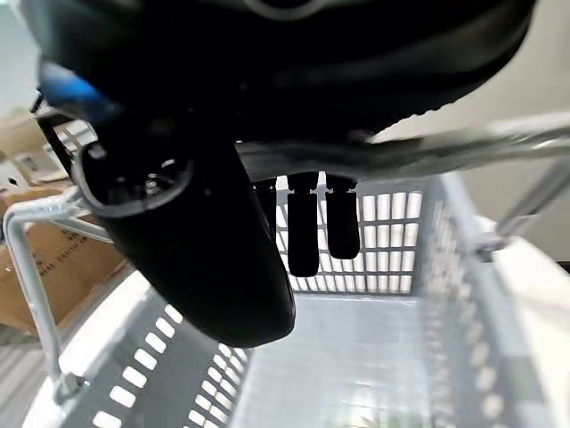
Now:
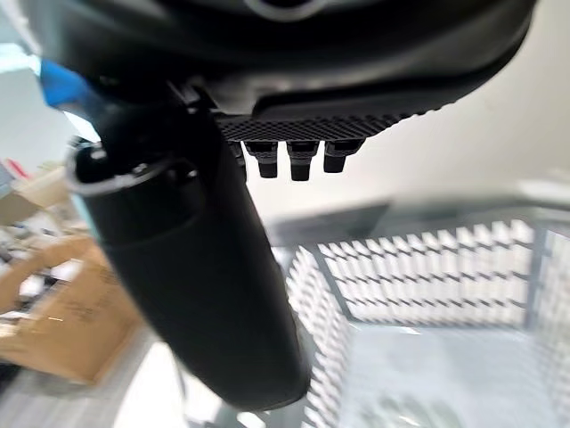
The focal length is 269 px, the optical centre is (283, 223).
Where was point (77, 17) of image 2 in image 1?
on the gripper
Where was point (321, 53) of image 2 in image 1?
on the gripper
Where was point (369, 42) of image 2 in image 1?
on the gripper
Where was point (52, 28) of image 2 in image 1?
on the gripper
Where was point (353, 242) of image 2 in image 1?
hidden
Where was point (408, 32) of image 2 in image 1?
on the gripper
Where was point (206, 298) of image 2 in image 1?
on the gripper
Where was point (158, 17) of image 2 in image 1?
on the gripper
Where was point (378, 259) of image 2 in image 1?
hidden
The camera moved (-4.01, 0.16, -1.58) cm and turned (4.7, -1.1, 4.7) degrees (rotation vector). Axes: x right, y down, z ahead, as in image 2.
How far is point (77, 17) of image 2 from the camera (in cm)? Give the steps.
Match in image 1: it moves with the camera, so can't triangulate
Estimated depth ≈ 4.2 cm
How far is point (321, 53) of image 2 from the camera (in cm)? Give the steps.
Match in image 1: it moves with the camera, so can't triangulate
Estimated depth ≈ 4.8 cm
